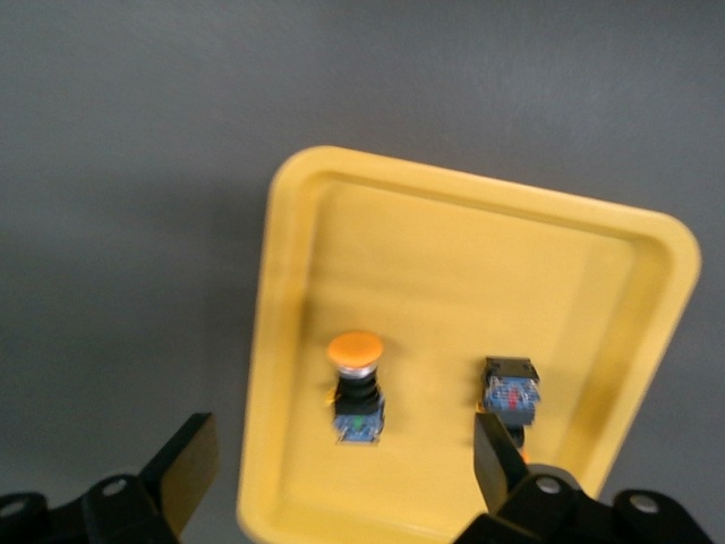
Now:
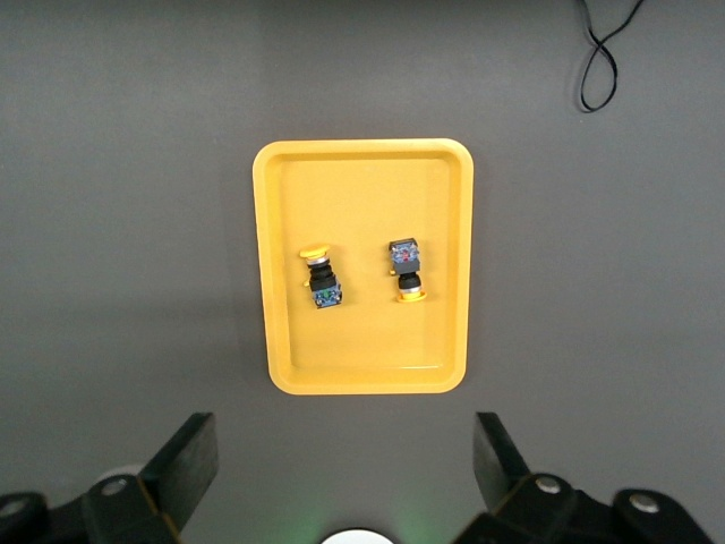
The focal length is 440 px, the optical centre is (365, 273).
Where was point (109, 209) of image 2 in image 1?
[16, 193]
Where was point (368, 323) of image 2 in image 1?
[414, 466]
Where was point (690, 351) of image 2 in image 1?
out of view
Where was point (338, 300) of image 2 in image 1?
[375, 436]
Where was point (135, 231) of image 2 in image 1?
[57, 240]
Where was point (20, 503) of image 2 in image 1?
on the gripper
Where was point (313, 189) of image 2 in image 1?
[375, 240]
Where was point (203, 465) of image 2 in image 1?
on the gripper
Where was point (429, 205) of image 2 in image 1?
[576, 313]
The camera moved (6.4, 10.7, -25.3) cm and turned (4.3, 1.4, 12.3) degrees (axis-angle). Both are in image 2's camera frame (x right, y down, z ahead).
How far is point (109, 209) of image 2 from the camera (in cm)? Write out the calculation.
Match in image 1: (16, 193)
Lens distortion: small
With the camera's turn undone = (16, 193) rotated by (-4.3, -1.4, -12.3) degrees = (-6, 303)
Parallax in x = -6 − 109 = -115 px
Pixels from centre = -6 − 365 = -371 px
Depth = (focal length × move right − pixels from centre × move ahead) ÷ parallax = (440 × 6.4 − (-371) × (-25.3)) ÷ (-115) = (2816 − 9386.3) ÷ (-115) = -6570.3 ÷ (-115) = 57.1 cm
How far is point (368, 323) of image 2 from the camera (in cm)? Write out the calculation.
Match in image 1: (414, 466)
Lens distortion: small
With the camera's turn undone = (414, 466) rotated by (-4.3, -1.4, -12.3) degrees = (450, 491)
Parallax in y = 491 − 323 = 168 px
Pixels from centre = 491 − 273 = 218 px
Depth = (focal length × move down − pixels from centre × move ahead) ÷ parallax = (440 × 10.7 − 218 × (-25.3)) ÷ 168 = (4708 − (-5515.4)) ÷ 168 = 10223.4 ÷ 168 = 60.9 cm
